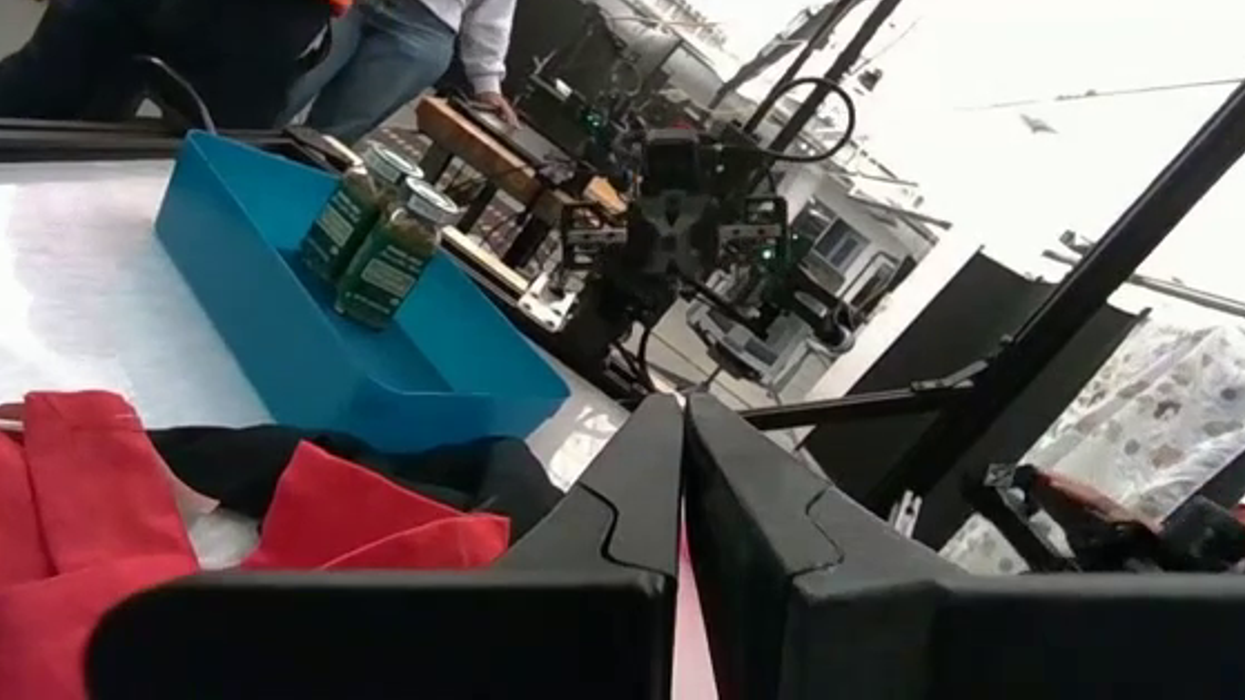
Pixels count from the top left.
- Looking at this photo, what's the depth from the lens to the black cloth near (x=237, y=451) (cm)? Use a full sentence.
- The estimated depth of the black cloth near (x=237, y=451) from the camera is 31.6 cm.
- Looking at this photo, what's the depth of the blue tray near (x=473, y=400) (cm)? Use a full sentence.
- The estimated depth of the blue tray near (x=473, y=400) from the camera is 40.8 cm.
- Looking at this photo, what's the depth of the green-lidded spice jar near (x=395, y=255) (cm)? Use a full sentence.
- The estimated depth of the green-lidded spice jar near (x=395, y=255) from the camera is 52.2 cm.
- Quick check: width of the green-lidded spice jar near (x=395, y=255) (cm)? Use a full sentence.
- A gripper closing on the green-lidded spice jar near (x=395, y=255) needs an opening of about 4.4 cm.
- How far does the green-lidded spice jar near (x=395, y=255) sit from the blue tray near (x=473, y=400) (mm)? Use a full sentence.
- Taking depth into account, the blue tray near (x=473, y=400) and the green-lidded spice jar near (x=395, y=255) are 166 mm apart.
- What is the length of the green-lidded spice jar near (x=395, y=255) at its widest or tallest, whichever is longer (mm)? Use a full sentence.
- From one end to the other, the green-lidded spice jar near (x=395, y=255) is roughly 114 mm.
